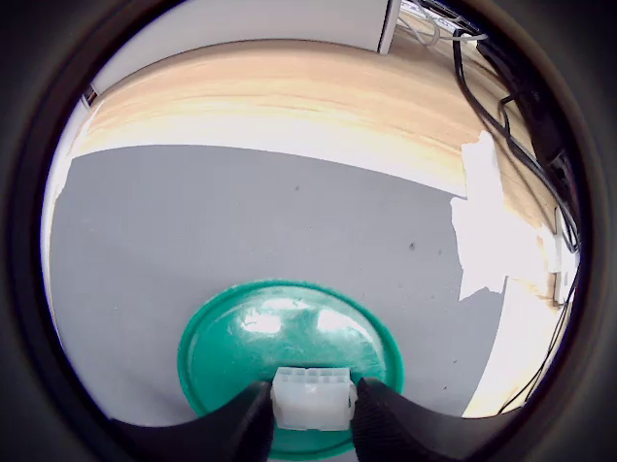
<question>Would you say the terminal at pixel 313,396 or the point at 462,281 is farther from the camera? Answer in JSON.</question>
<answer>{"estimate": "point at 462,281"}</answer>
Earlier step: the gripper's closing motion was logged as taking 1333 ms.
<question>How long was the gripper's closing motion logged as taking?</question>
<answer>The gripper's closing motion was logged as taking 1333 ms.</answer>
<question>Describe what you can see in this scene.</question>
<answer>A gripper with dark fingers holds a small white blocky plastic piece over a shiny green round object on a grey surface. Around the grey surface is a light wooden tabletop, with dark cables along the right side and a torn-edged white patch nearby. The view is circular, with a dark rim around it.</answer>
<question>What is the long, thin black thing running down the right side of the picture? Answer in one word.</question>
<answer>Cable</answer>
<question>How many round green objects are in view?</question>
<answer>There is one round green object in view.</answer>
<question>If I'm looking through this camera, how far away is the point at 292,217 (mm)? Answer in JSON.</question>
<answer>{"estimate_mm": 102}</answer>
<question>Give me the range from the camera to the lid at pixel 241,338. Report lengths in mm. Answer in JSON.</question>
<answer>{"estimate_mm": 87}</answer>
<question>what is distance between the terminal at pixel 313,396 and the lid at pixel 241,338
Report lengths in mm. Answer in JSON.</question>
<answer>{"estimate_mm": 35}</answer>
